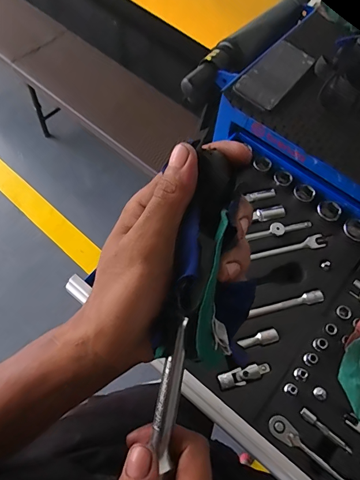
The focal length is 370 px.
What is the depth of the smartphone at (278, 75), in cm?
63.8
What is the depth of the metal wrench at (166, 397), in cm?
23.5
